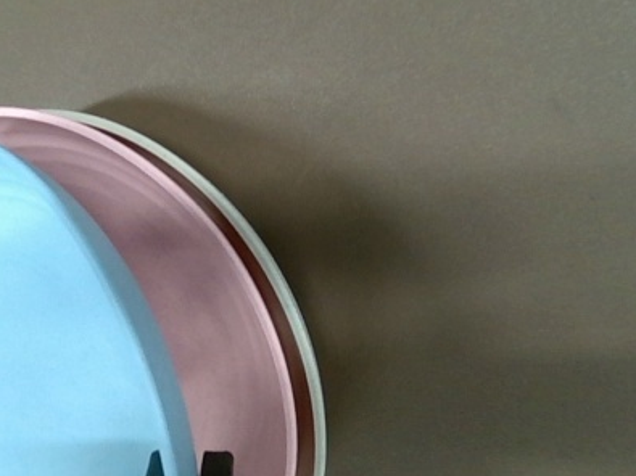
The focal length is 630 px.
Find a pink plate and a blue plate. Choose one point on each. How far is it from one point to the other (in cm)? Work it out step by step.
Pink plate: pixel (216, 290), depth: about 20.1 cm
Blue plate: pixel (0, 389), depth: about 21.4 cm
Offset across the image: about 8.3 cm
Depth offset = 21.4 - 20.1 = 1.3 cm
Distance = sqrt(offset across the image^2 + depth offset^2) = sqrt(8.3^2 + 1.3^2) = 8.4 cm
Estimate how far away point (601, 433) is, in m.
0.17
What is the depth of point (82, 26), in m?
0.23
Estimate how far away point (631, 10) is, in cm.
14.9
